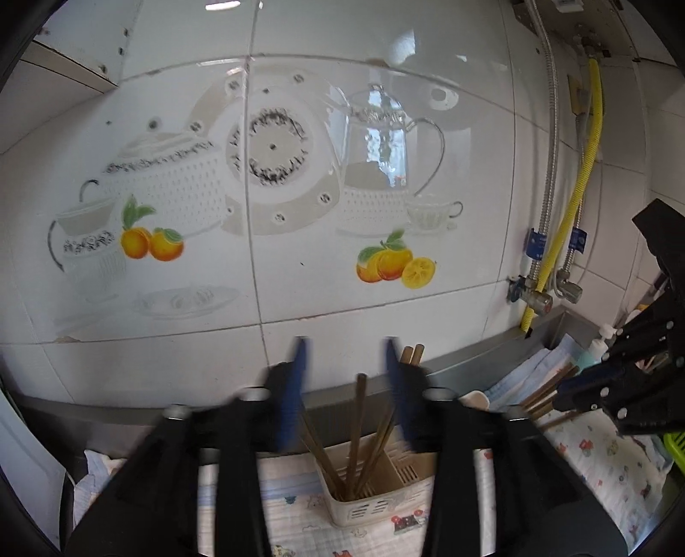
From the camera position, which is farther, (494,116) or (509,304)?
(509,304)

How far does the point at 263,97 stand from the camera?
0.564ft

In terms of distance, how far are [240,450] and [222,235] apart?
0.186 m

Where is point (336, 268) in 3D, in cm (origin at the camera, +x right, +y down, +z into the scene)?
(-0.8, -0.8, 25.5)

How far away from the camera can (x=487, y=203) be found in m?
0.290

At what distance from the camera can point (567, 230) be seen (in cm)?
31.3

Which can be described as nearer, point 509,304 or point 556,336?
point 509,304

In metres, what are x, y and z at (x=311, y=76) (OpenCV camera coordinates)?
(-0.029, -0.170, 0.176)

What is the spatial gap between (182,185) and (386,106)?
194 millimetres

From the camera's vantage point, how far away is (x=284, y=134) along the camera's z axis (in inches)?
7.53

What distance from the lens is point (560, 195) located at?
0.341 meters

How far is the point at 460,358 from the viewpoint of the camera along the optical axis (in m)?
0.359

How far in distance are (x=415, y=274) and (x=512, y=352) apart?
0.304 metres

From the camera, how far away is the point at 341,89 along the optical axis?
0.189 meters

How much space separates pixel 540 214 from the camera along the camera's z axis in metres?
0.337

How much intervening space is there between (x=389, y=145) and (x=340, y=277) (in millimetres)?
138

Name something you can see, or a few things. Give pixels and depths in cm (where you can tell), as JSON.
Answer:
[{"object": "holder", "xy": [376, 484], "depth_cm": 22.8}, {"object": "yellow hose", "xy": [586, 172]}]
